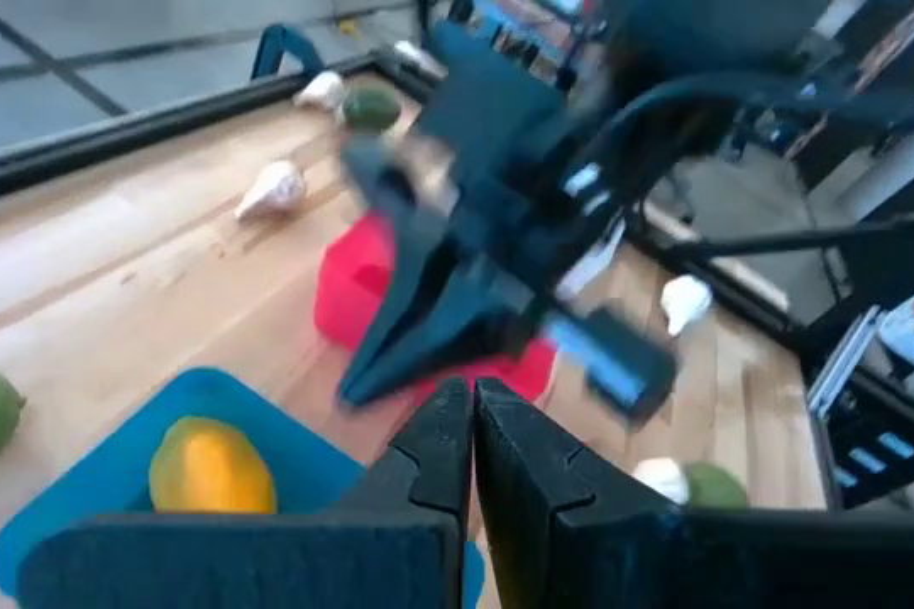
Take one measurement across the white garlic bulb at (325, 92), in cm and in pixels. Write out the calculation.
Real size ≈ 4.8 cm
Endpoints: (311, 106), (341, 79)
Size in pixels = √((341 - 311)² + (106 - 79)²) = 40 px
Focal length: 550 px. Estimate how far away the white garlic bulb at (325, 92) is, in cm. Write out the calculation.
Depth = focal length · real size / size in pixels = 550 · 4.8 / 40 = 66.0 cm
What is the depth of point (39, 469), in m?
0.283
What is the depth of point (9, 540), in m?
0.206
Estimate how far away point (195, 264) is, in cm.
41.8
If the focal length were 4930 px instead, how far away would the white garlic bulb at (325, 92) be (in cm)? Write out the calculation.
Depth = focal length · real size / size in pixels = 4930 · 4.8 / 40 = 591.6 cm
